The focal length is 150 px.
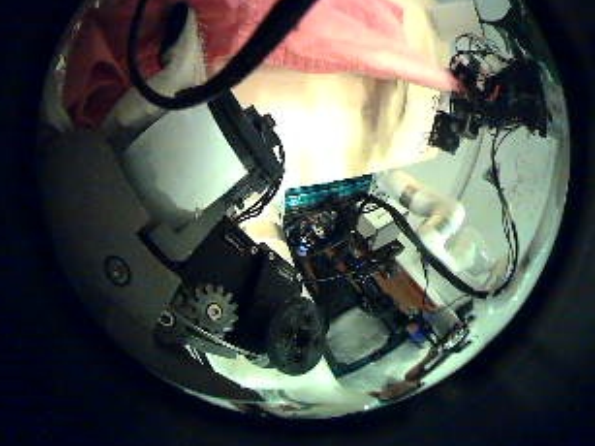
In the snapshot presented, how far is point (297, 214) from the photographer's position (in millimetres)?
491

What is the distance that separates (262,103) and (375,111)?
27.4cm

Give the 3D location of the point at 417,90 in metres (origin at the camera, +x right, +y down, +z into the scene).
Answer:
(0.383, -0.343, 0.228)

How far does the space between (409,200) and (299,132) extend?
1.262 ft

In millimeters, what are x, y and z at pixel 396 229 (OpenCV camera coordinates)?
(931, 148, 1323)

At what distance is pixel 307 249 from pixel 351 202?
0.310 metres

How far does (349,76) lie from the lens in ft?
0.590

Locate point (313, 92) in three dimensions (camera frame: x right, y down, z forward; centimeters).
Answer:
(2.9, -23.4, 19.4)

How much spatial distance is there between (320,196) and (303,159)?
0.182 meters

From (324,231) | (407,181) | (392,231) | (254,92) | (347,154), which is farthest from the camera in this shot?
(392,231)

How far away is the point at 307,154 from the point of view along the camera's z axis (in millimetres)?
293

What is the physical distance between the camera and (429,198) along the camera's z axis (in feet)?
1.111

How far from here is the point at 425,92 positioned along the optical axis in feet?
0.778

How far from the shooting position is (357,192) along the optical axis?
0.508 meters

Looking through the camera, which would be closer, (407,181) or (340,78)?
(340,78)

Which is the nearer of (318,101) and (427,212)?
(318,101)

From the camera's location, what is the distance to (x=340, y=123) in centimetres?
25.6

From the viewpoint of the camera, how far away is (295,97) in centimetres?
19.6

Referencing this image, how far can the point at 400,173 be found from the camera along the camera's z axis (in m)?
0.418

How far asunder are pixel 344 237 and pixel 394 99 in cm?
58.4

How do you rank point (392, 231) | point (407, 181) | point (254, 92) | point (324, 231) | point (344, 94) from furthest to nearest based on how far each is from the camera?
point (392, 231)
point (324, 231)
point (407, 181)
point (344, 94)
point (254, 92)

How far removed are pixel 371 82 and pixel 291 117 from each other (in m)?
0.212

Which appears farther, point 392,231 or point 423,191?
point 392,231
